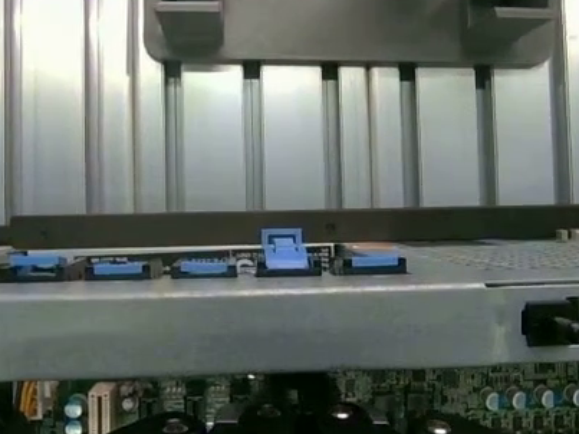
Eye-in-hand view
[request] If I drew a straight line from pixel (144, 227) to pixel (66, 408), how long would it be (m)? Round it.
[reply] about 0.09m
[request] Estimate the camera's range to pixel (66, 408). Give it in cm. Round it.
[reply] about 25cm
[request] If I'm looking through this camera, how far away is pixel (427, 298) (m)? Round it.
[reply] about 0.12m
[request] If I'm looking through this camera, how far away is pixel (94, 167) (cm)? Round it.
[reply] about 28cm
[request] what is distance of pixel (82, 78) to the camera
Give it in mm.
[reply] about 276mm
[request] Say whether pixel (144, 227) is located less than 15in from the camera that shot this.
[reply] yes
